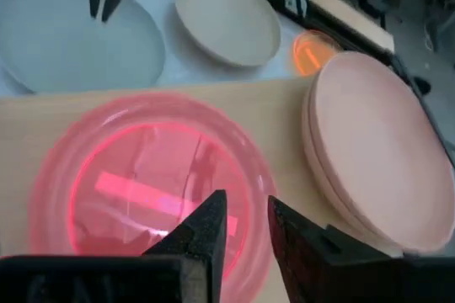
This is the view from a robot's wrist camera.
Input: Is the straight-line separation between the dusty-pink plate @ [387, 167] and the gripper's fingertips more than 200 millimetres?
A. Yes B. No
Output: A. Yes
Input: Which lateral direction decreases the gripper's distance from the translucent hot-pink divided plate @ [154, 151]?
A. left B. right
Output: A. left
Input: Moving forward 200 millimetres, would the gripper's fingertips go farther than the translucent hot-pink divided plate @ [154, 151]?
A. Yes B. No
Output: A. Yes
